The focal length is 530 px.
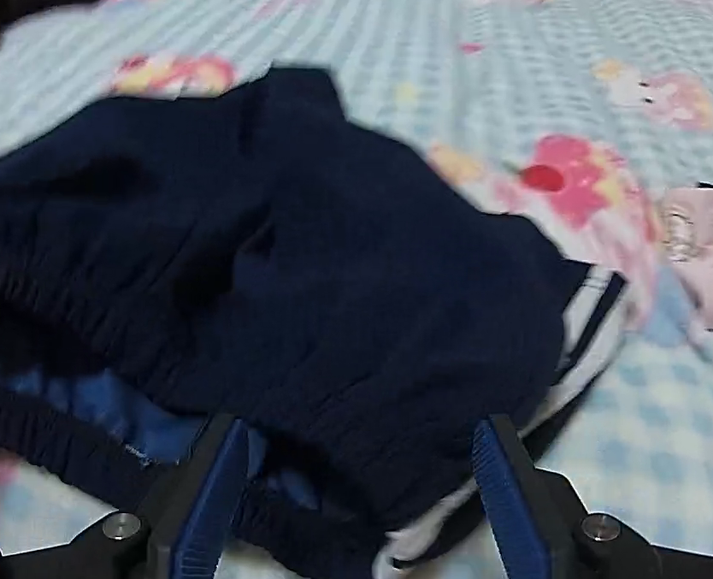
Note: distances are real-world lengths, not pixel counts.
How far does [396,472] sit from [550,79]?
452 mm

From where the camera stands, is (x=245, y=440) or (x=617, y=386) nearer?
(x=245, y=440)

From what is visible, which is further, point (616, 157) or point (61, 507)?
point (616, 157)

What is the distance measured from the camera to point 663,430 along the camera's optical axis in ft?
0.665

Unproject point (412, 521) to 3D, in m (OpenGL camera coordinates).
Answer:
(0.016, -0.067, -0.142)

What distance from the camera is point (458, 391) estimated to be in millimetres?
162

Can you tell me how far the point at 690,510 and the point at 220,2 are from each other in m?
0.616

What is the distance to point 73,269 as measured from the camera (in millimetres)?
165

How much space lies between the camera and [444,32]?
518 mm

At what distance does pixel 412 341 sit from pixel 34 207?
14.4cm

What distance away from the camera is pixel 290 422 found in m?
0.154

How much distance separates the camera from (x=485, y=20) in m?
0.569

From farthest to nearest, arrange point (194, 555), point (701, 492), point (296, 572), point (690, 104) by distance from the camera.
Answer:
point (690, 104), point (701, 492), point (296, 572), point (194, 555)

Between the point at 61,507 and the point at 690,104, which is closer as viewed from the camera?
the point at 61,507

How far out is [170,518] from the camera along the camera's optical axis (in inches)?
3.01

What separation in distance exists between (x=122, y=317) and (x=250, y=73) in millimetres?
292

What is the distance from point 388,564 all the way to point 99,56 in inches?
18.21

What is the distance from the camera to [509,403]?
164 millimetres

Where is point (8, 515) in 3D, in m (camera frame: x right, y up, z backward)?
(-0.127, -0.082, -0.149)

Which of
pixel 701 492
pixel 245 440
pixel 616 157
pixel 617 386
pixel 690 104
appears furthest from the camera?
pixel 690 104

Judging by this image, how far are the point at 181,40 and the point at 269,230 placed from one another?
34.7cm

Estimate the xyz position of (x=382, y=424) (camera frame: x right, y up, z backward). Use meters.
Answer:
(0.008, -0.040, -0.154)

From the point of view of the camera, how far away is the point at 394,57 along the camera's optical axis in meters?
0.447
